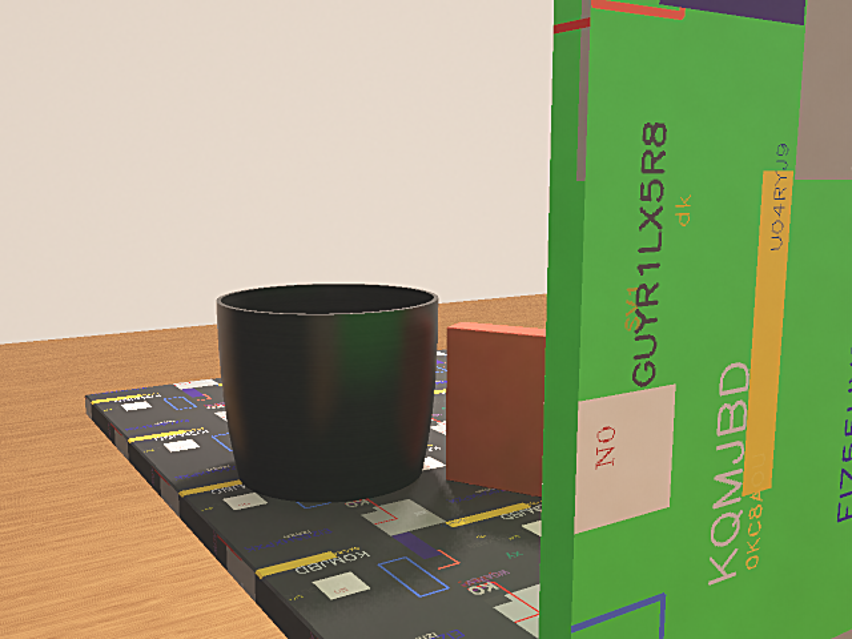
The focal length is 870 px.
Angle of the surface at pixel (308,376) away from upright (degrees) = 2
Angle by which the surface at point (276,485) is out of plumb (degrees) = 11
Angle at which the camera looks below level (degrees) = 10
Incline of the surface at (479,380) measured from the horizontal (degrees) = 90
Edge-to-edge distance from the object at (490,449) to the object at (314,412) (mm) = 13
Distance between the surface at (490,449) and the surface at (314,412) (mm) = 183
